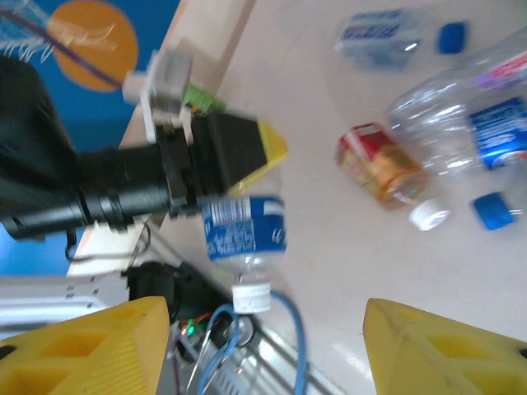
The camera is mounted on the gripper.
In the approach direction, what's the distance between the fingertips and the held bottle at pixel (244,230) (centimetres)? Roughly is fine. 14 centimetres
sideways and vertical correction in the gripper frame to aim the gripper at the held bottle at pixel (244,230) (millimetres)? left 16 millimetres / down 58 millimetres
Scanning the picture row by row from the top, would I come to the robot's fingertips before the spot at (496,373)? yes
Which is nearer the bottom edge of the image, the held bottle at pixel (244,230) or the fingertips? the fingertips
